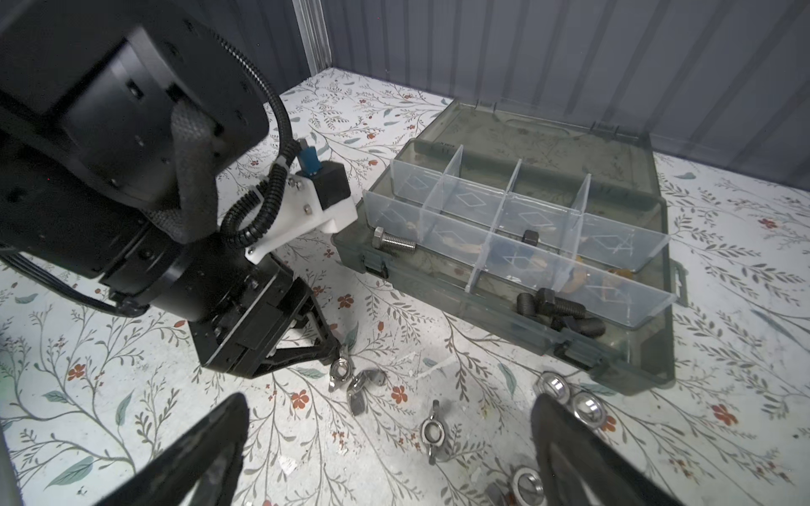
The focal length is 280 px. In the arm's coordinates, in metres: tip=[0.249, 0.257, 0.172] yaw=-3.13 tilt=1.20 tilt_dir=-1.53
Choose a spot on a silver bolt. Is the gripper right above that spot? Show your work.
Silver bolt: at (395, 240)
Where the gripper would land: (402, 469)
Offset right in the picture ≈ -0.002 m
Offset up in the picture ≈ 0.199 m
Picture right, in the arm's axes = (cos(yaw), sin(yaw)) = (cos(-3.13), sin(-3.13)) = (-1.000, -0.012)
Picture up, in the arm's axes = (-sin(yaw), cos(yaw)) = (0.012, -1.000)
Move = offset right × picture right + offset up × picture up = -0.002 × (-1.000, -0.012) + 0.199 × (0.012, -1.000) = (0.004, -0.199) m
New position = tip + move = (0.249, 0.257) + (0.004, -0.199) = (0.253, 0.058) m
Distance to move = √(0.004² + (-0.199)²) = 0.199 m
Lined up (within 0.02 m)? 0.199 ≥ 0.02, so no
